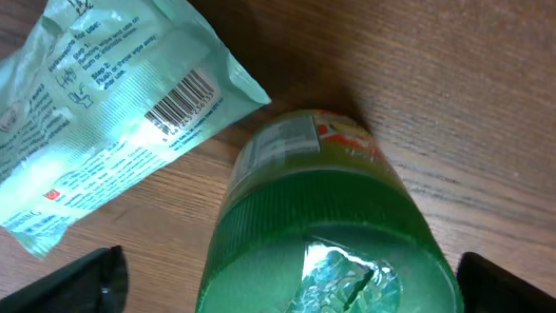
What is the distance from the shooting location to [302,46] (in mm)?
137

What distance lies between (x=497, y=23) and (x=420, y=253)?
0.109 m

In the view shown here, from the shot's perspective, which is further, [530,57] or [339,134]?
[530,57]

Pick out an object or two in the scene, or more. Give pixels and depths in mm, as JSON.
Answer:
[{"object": "mint-green packet", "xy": [96, 115], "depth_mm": 112}, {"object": "green-lidded jar", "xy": [327, 241], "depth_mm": 74}]

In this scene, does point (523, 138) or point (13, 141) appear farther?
point (523, 138)

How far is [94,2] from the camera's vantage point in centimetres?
10.8

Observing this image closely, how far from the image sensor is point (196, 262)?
0.184 meters

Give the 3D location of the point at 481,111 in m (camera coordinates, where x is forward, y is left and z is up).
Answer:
(0.146, -0.089, 0.020)

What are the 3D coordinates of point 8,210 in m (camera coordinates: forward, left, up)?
(0.121, 0.094, -0.019)

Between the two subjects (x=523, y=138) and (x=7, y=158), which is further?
(x=523, y=138)

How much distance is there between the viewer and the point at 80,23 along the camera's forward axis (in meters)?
0.108

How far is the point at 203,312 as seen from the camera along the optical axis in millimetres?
80

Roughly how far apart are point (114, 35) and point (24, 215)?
2.90 inches

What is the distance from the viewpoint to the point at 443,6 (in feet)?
0.426

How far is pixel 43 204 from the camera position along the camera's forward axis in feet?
0.408

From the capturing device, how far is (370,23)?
13.3 cm

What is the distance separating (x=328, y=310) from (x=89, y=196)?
0.099 meters
